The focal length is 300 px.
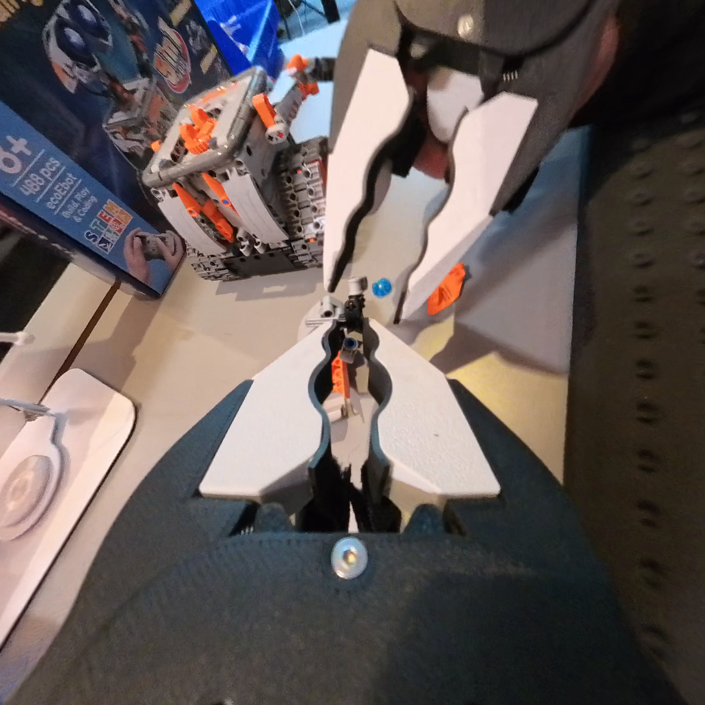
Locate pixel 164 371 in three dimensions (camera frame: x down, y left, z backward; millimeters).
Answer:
(19, 189, -296)

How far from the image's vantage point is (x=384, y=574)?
0.155ft

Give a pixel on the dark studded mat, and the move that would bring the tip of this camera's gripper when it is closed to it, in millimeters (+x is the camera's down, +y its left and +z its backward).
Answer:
(648, 343), offset (11, -147, 4)

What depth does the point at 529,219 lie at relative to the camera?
22.0 cm

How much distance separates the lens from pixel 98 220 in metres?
0.284

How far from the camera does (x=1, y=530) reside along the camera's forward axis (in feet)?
0.893

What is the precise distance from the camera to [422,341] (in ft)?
0.697

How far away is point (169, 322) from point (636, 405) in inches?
15.27

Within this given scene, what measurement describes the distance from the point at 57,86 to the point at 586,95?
0.385 m

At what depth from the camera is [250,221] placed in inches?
8.71

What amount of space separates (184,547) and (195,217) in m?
0.244

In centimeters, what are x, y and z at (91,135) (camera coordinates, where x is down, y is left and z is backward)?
(-19.8, 23.8, -26.9)

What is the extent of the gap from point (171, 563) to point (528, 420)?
178 mm

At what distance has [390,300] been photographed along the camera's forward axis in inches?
9.26

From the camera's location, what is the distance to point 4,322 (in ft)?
3.335

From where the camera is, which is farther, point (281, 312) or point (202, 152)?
point (281, 312)

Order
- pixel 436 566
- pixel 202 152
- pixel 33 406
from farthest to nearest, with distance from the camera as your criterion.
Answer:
pixel 33 406 > pixel 202 152 > pixel 436 566

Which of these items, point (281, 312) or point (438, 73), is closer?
point (438, 73)
